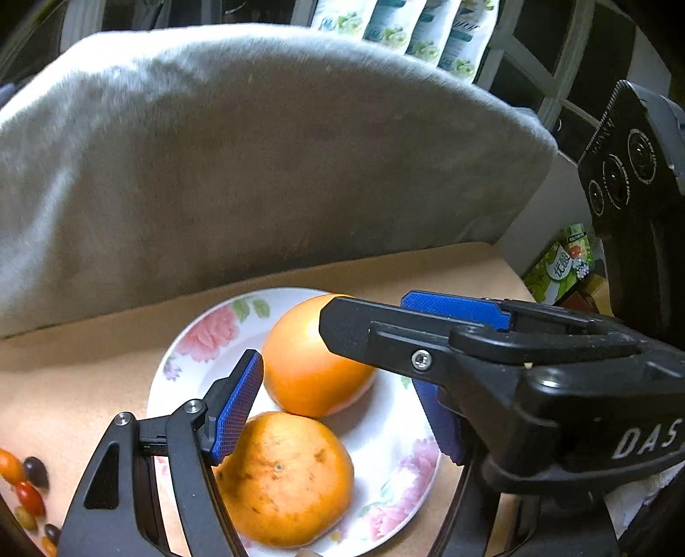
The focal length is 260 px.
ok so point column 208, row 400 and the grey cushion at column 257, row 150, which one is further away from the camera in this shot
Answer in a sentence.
Looking at point column 208, row 400 and the grey cushion at column 257, row 150, the one further back is the grey cushion at column 257, row 150.
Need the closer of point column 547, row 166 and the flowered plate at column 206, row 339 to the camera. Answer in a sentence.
Out of point column 547, row 166 and the flowered plate at column 206, row 339, closest to the camera is the flowered plate at column 206, row 339.
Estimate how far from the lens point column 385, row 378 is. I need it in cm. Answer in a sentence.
The distance between the lens and point column 385, row 378 is 16.9 centimetres.
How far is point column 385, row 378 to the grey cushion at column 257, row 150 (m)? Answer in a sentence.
The estimated distance from the grey cushion at column 257, row 150 to point column 385, row 378 is 0.160 metres.
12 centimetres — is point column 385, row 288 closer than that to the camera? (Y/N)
N
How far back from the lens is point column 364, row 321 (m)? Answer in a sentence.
Point column 364, row 321 sits 0.076 metres from the camera.
